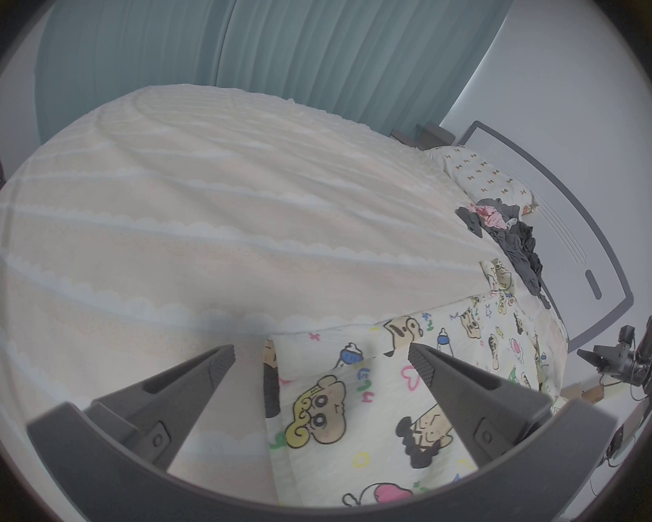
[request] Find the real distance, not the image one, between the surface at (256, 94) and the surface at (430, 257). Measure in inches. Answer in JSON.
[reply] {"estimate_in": 38.1}
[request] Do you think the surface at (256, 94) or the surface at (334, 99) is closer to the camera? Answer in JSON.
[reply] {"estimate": "surface at (256, 94)"}
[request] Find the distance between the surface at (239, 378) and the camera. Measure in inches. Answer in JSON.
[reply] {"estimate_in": 3.7}
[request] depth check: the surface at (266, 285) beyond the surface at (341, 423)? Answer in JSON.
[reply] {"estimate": true}
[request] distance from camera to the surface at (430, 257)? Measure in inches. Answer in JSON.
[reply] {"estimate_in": 9.9}
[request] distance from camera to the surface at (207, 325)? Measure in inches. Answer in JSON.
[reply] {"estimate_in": 4.1}
